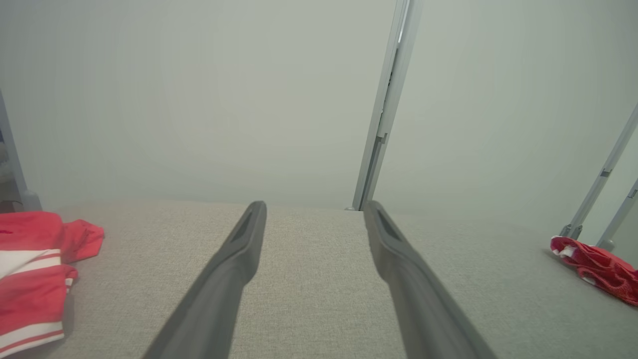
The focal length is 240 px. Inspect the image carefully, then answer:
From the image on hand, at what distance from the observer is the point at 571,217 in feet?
3.280

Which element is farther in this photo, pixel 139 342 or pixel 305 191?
pixel 305 191

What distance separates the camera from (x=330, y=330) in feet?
0.791

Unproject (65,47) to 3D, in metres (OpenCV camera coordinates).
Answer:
(-0.585, -0.333, 0.527)

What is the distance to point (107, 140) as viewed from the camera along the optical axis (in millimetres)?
624

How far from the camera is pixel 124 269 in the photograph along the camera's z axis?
27.7 centimetres

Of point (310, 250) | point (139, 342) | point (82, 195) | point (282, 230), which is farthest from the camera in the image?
point (82, 195)

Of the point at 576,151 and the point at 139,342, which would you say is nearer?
the point at 139,342

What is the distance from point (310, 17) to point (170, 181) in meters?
0.579

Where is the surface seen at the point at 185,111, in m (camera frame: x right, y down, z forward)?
(-0.347, -0.207, 0.630)

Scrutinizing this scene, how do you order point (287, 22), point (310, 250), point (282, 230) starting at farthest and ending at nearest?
1. point (287, 22)
2. point (282, 230)
3. point (310, 250)

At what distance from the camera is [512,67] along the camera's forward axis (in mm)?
718

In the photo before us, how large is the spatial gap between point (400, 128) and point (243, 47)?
492 millimetres

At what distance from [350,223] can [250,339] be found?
0.281 metres

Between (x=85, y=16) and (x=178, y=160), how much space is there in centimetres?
37.2

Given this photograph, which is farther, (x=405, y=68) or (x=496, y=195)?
(x=496, y=195)

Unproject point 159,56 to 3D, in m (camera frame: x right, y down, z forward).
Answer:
(-0.381, -0.324, 0.571)

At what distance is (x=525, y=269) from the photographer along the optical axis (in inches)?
15.31

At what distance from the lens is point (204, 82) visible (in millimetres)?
612

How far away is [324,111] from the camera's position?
692 millimetres

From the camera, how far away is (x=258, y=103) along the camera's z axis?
0.654 metres

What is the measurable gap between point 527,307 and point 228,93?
72.5 centimetres

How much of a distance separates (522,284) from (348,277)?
0.265 metres
